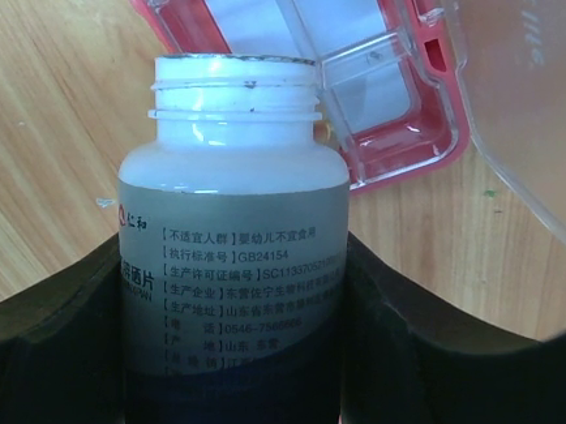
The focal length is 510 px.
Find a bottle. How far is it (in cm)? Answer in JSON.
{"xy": [232, 204], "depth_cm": 8.9}
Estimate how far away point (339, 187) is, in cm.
10.1
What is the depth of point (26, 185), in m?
0.18
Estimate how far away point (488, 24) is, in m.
0.10
